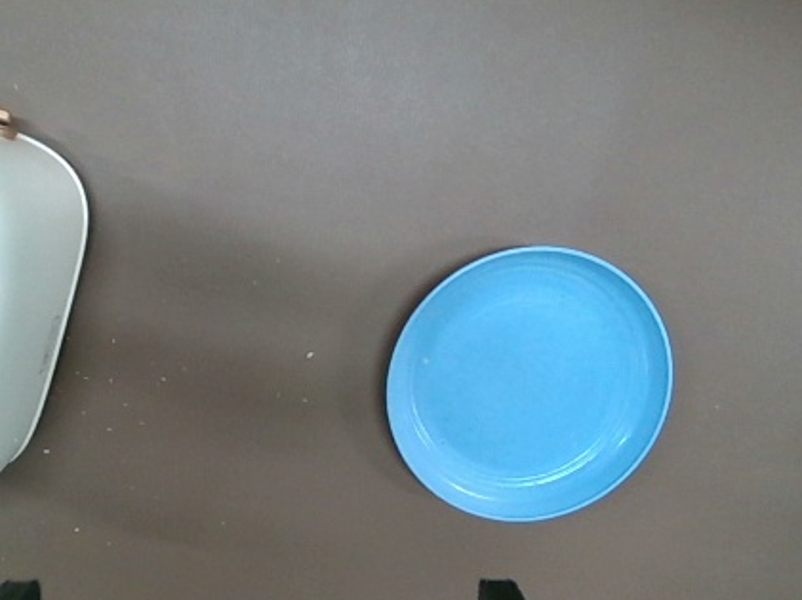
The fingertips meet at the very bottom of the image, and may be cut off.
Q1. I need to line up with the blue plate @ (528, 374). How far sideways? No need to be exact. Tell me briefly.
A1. Around 6 inches right.

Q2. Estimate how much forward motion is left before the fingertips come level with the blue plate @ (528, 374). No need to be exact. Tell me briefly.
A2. Roughly 14 inches ahead of the tips.

